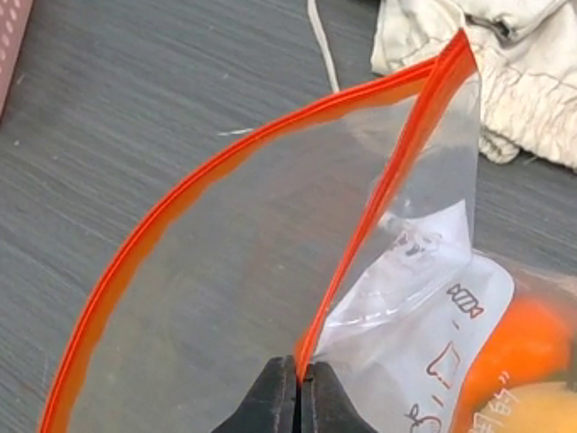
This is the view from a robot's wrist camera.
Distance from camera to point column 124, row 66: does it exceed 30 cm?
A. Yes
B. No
A
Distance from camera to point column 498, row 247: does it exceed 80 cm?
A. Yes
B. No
B
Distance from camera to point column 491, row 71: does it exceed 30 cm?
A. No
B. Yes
B
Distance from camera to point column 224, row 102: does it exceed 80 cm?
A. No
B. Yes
A
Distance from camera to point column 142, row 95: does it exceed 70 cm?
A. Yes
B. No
B
